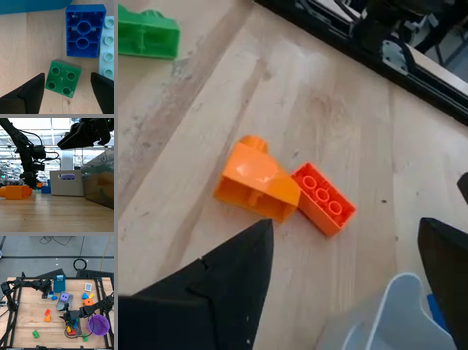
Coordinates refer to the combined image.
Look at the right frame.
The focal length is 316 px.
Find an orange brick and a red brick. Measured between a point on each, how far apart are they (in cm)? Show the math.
Orange brick: at (257, 184), depth: about 24.0 cm
Red brick: at (323, 198), depth: about 28.5 cm
Offset across the image: about 5.3 cm
Depth offset = 28.5 - 24.0 = 4.5 cm
Total distance = sqrt(offset across the image^2 + depth offset^2) = sqrt(5.3^2 + 4.5^2) = 7.0 cm
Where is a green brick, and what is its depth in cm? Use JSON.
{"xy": [138, 31], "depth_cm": 27.9}
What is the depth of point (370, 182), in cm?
35.6
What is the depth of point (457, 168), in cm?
46.9
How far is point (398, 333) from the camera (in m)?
0.235
